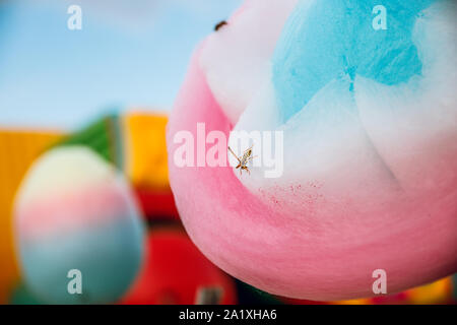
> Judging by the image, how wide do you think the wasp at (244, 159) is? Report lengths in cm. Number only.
1.0
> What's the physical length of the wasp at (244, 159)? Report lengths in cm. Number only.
1.5
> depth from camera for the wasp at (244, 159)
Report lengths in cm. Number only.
44.3
